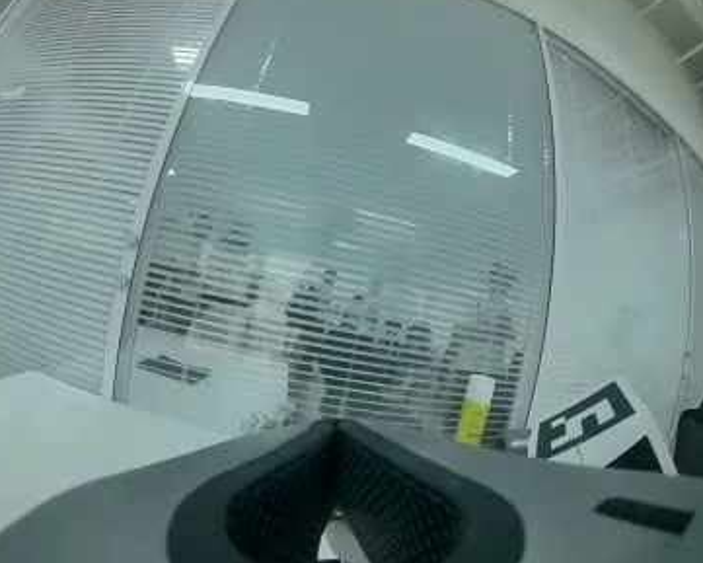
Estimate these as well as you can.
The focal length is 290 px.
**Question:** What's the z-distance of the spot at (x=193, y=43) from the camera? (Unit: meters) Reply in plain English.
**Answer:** Looking through the camera, the spot at (x=193, y=43) is about 0.613 meters away.

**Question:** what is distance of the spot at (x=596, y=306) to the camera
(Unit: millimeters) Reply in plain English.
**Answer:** In this image, the depth of the spot at (x=596, y=306) is roughly 828 millimeters.

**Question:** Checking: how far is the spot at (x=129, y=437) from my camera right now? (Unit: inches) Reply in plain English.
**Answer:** The range from the camera to the spot at (x=129, y=437) is 16.5 inches.

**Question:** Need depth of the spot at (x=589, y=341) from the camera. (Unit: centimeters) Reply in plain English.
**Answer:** The spot at (x=589, y=341) sits 81.1 centimeters from the camera.

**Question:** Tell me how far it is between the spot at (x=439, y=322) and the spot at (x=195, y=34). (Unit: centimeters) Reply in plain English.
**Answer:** The actual distance between the spot at (x=439, y=322) and the spot at (x=195, y=34) is close to 103.6 centimeters.

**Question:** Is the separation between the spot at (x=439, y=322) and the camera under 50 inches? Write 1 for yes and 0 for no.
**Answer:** 1

